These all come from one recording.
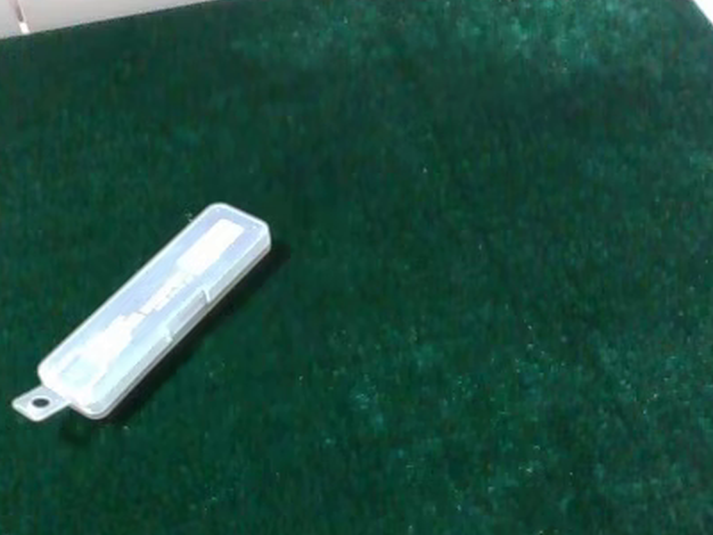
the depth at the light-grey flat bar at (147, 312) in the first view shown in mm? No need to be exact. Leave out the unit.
483

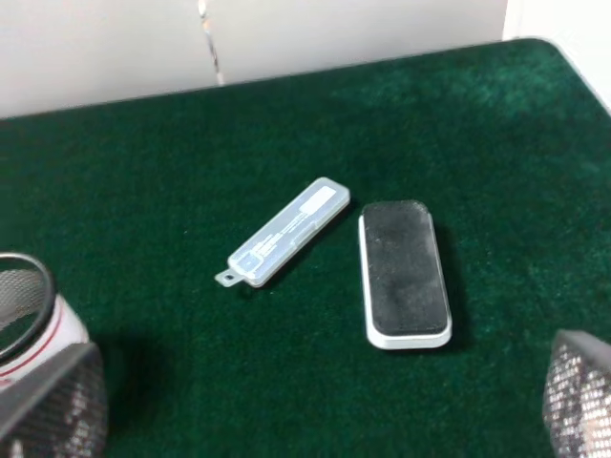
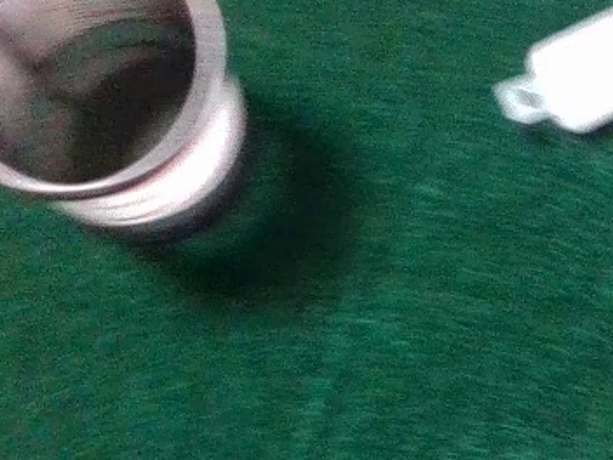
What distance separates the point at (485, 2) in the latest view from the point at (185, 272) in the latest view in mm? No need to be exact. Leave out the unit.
166

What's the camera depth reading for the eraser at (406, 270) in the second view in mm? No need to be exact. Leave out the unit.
444

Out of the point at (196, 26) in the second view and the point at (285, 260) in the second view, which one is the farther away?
point at (196, 26) in the second view

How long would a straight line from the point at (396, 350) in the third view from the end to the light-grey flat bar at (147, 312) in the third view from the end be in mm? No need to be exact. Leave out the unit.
113

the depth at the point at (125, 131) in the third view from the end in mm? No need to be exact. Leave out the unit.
595

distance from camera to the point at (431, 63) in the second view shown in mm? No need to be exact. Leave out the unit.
672

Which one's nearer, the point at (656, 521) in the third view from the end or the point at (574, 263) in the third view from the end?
point at (656, 521) in the third view from the end

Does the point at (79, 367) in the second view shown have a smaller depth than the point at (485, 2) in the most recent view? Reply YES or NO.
YES

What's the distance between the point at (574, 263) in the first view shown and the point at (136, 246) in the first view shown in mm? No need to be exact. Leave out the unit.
212

